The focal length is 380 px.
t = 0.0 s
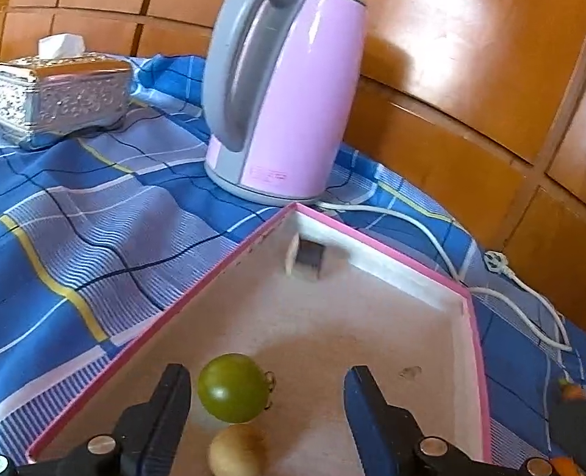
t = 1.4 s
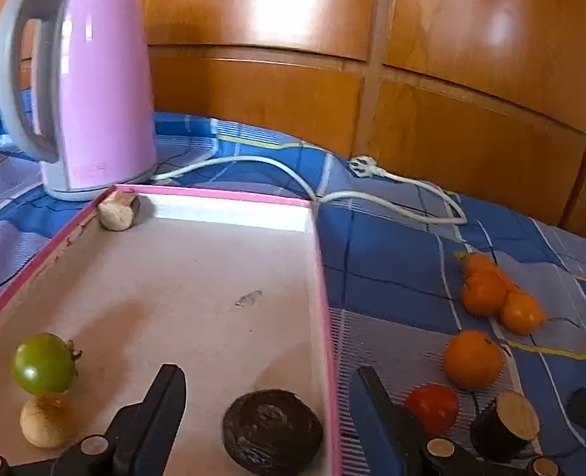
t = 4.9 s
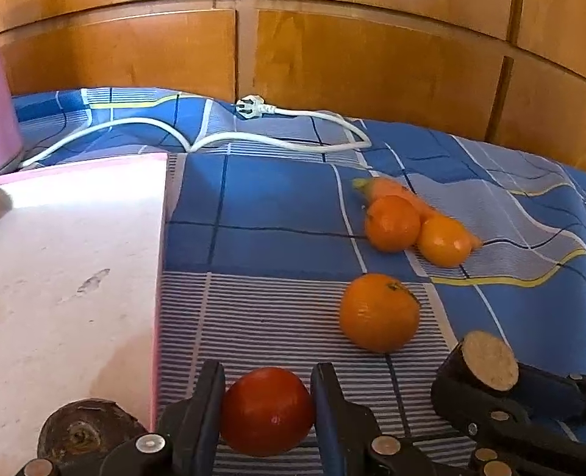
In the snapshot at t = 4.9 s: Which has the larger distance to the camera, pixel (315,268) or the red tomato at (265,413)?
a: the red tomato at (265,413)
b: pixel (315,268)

b

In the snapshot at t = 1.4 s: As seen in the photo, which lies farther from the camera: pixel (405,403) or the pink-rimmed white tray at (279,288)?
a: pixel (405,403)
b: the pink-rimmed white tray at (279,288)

b

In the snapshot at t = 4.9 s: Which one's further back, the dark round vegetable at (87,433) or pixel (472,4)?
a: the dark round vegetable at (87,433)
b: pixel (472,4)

b

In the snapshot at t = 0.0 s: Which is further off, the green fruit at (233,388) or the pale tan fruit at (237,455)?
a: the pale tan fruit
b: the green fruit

b

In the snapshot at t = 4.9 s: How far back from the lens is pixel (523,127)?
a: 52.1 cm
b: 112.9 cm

a

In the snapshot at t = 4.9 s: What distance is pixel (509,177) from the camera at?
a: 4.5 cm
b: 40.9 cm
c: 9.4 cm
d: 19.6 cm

b

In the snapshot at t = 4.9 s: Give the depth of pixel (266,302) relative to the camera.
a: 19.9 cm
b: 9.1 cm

a

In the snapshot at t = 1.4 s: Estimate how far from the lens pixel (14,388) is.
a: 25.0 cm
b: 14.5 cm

b

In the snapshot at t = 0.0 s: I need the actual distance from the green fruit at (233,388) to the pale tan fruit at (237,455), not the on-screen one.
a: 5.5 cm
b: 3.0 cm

b

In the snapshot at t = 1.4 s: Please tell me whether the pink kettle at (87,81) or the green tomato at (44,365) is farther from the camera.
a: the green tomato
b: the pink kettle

b

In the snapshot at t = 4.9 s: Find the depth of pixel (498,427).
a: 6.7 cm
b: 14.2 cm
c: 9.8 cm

c

